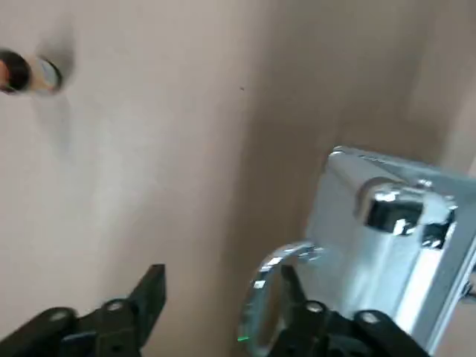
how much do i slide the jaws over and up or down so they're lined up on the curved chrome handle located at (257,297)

2.1 centimetres right, 4.4 centimetres down.

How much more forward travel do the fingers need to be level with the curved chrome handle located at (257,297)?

5.8 centimetres.

